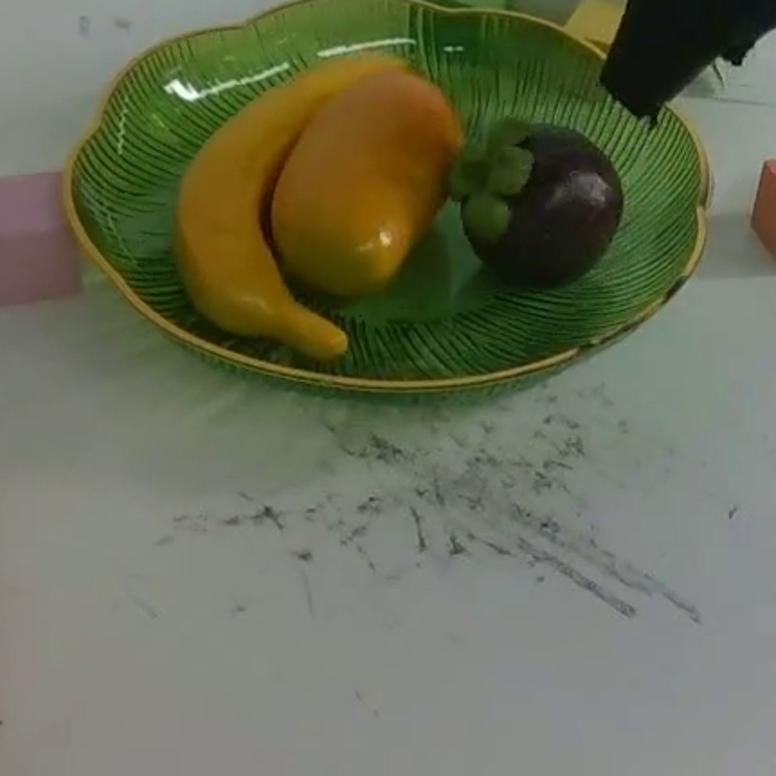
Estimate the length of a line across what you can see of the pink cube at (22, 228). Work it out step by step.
Actual size ≈ 4.6 cm
Edge pixels: (18, 177), (30, 301)
Size in the image = sqrt((30 - 18)^2 + (301 - 177)^2) = 125 px
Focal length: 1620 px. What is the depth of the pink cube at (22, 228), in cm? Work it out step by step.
Distance = focal length * actual size / size in the image = 1620 * 4.6 / 125 = 59.6 cm
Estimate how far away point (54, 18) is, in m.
0.761
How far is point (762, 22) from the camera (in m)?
0.571
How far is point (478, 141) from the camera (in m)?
0.623
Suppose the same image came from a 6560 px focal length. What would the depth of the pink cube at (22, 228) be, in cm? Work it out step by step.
Distance = focal length * actual size / size in the image = 6560 * 4.6 / 125 = 241.4 cm
